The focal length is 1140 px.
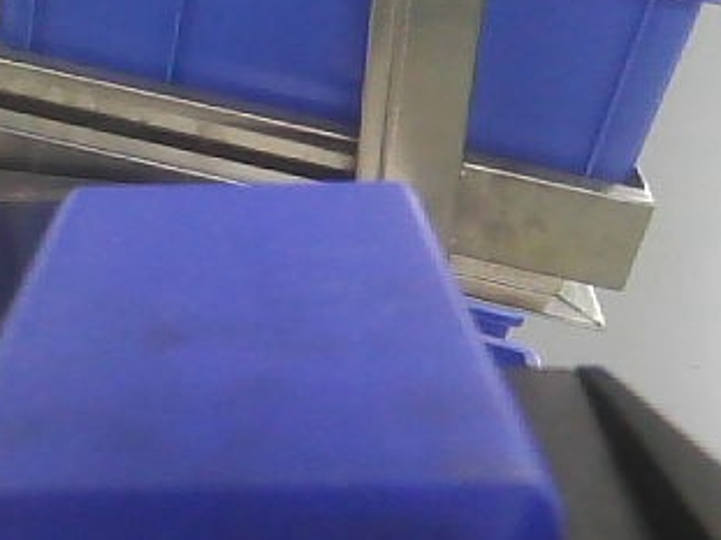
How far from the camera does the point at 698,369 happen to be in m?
1.87

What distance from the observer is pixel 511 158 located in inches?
30.37

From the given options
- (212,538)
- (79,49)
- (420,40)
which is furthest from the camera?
(79,49)

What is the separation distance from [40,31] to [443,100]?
0.28 m

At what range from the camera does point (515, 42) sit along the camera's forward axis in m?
0.73

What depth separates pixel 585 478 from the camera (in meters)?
0.10

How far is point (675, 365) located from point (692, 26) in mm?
1223

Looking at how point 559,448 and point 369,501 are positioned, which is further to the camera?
point 559,448

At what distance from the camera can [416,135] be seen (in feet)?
2.28

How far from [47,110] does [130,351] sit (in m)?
0.68

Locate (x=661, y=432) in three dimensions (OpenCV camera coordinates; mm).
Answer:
(25, 13, 103)

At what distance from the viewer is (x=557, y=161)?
774 mm

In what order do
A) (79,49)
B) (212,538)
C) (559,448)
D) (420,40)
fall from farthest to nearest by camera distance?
(79,49) > (420,40) > (559,448) > (212,538)

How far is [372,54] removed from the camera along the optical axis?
0.68m

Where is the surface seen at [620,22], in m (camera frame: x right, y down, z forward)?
(0.161, -0.155, 0.727)

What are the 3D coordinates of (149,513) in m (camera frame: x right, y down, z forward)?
(-0.013, 0.015, 0.074)

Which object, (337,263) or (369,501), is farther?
(337,263)

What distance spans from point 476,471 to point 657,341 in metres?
1.91

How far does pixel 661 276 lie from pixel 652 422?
206.4cm

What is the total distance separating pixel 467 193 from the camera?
75.9cm

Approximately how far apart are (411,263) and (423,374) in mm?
17

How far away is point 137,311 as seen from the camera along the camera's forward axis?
0.321 ft
